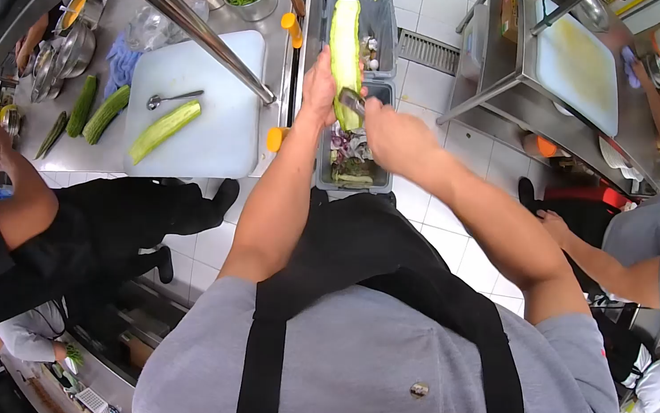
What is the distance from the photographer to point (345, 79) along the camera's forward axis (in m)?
0.40

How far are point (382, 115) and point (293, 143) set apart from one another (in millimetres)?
136

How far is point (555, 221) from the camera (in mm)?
579

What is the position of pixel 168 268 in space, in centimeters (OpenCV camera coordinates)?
(-101.4, 40.2, 147.2)

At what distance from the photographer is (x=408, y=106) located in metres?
1.34

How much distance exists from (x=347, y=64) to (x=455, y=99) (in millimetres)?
1091

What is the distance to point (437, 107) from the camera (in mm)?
1294

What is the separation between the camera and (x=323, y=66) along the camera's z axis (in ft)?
1.21

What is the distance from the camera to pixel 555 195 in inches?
48.91

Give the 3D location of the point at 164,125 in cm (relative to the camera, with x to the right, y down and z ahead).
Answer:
(-38.3, -18.1, 52.6)

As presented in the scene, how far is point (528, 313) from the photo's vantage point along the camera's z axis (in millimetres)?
234

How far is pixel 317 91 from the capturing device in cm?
37.8

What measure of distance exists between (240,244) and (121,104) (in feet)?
2.00

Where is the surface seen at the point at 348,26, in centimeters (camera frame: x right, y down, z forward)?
(2.8, -28.6, 36.9)

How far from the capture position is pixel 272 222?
0.36m
